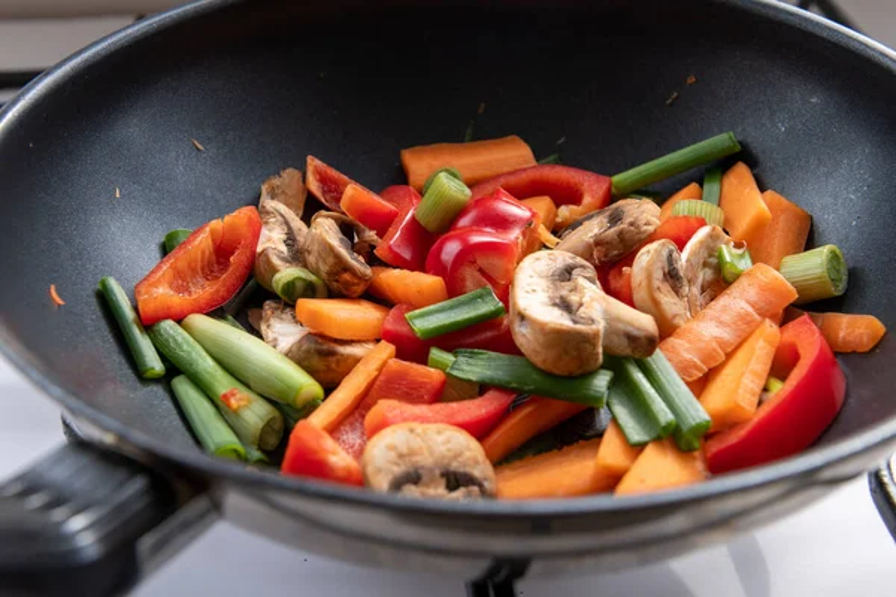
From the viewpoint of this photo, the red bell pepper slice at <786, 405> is 43.7cm away.
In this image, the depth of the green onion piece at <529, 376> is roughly 44.2cm.
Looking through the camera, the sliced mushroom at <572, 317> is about 43.6cm away.
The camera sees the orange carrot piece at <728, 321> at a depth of 46.3cm.
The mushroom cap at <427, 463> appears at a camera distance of 40.2cm.
